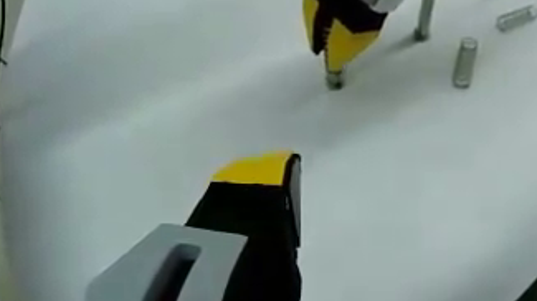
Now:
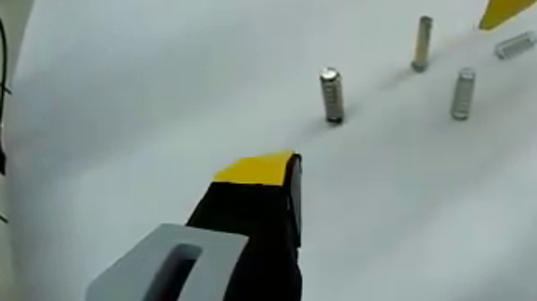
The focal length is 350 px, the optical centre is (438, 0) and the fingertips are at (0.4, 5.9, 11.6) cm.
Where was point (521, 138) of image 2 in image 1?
[522, 109]
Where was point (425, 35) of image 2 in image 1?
[428, 4]
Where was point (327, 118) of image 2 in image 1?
[328, 84]
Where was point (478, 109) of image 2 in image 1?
[480, 78]
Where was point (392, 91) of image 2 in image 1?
[394, 59]
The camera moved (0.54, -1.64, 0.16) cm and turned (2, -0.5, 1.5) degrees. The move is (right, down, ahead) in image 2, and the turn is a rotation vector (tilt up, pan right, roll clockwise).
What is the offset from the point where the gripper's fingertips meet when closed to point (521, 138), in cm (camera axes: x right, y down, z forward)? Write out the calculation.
Match in image 1: (522, 109)
Lens distortion: too large to triangulate
Depth by eye ~ 27.6 cm
Right of the camera ~ 7.0 cm
Down from the camera ~ 11.7 cm
Offset = (right, down, depth) - fingertips = (7.0, 11.7, 27.6) - (0.4, 5.9, 11.6) = (6.6, 5.8, 16.0) cm
Would the fingertips close on that exact spot? no
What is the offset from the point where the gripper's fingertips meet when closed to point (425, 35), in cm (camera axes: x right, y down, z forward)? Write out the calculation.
Match in image 1: (428, 4)
Lens distortion: small
Without the rotation = (428, 4) rotated by (-2, 0.5, -1.5) degrees = (431, 16)
Parallax in y = 16 - 35 = -19 px
Pixels from centre = 16 - 0 = 16 px
Depth = (focal length * move down - pixels from centre * move ahead) / parallax = (350 * (-1.64) - 16 * 0.16) / (-19) = (-574 - 2.56) / (-19) = -576.56 / (-19) = 30.3 cm
Right of the camera = (x - centre x) * depth / focal length = (425 - 438) * 30.3 / 350 = -1.1 cm
Down from the camera = (y - centre y) * depth / focal length = (35 - 0) * 30.3 / 350 = 3.0 cm
Offset = (right, down, depth) - fingertips = (-1.1, 3.0, 30.3) - (0.4, 5.9, 11.6) = (-1.5, -2.9, 18.7) cm
Would the fingertips close on that exact spot? no
